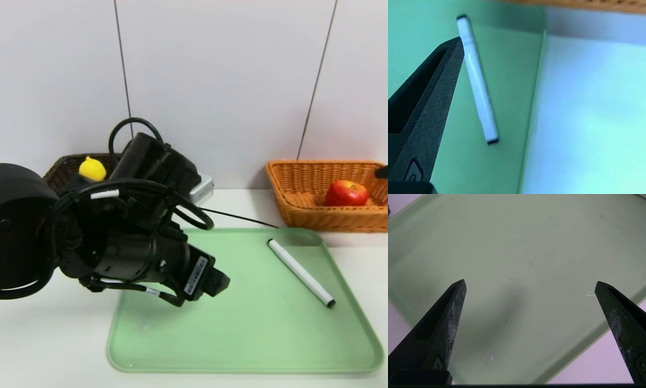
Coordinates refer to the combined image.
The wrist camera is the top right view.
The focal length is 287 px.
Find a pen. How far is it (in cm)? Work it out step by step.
Location: (477, 84)
Edges: (460, 16), (493, 143)
Size in the image = √((493 - 460)² + (143 - 16)²) = 131 px
Actual size ≈ 15.0 cm
Distance = focal length · actual size / size in the image = 287 · 15.0 / 131 = 32.9 cm
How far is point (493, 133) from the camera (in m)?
0.309
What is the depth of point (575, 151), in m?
0.312
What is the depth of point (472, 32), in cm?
34.8
